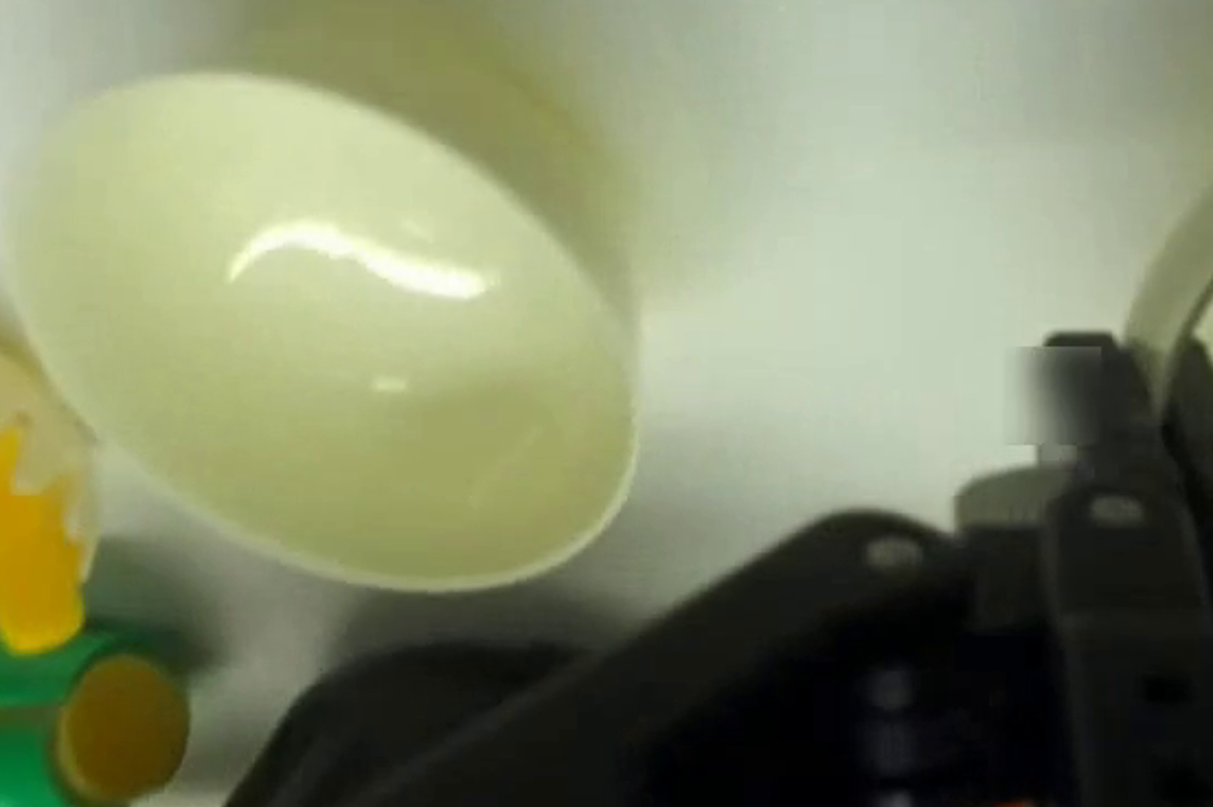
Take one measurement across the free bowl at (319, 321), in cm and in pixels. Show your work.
Real span ≈ 8.7 cm
Edges: (54, 138), (604, 526)
Apparent span = √((604 − 54)² + (526 − 138)²) = 673 px
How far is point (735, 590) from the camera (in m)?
0.12
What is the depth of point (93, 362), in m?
0.22
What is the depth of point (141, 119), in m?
0.21
